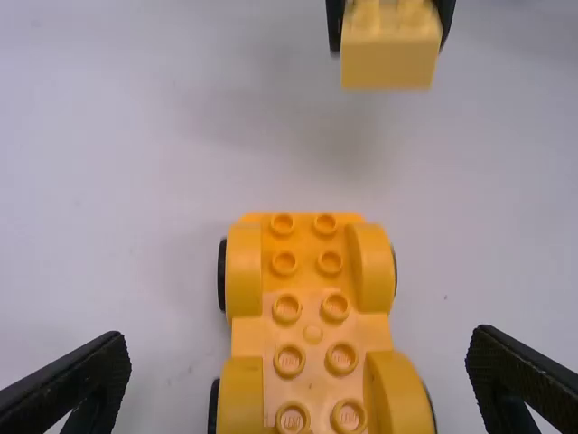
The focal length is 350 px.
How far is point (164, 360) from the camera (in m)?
0.12
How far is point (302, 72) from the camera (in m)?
0.23
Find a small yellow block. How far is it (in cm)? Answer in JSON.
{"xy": [390, 40], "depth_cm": 11.7}
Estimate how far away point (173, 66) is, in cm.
22.2
